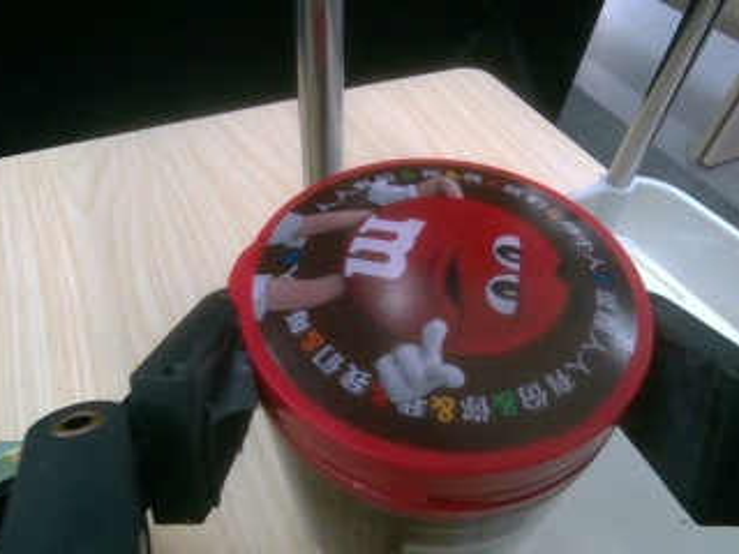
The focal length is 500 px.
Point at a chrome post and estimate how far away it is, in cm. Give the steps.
Position in the image: (317, 86)
Edges: (299, 92), (342, 92)
Apparent size = 342 - 299 = 43 px
Physical size ≈ 1.1 cm
Distance from the camera = focal length × physical size / apparent size = 500 × 1.1 / 43 = 12.8 cm
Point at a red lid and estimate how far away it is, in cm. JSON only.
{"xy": [446, 312], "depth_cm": 7.8}
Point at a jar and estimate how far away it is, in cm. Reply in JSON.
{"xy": [442, 347], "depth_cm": 7.3}
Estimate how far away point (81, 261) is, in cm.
29.7
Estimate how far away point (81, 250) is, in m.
0.303
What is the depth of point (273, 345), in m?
0.074
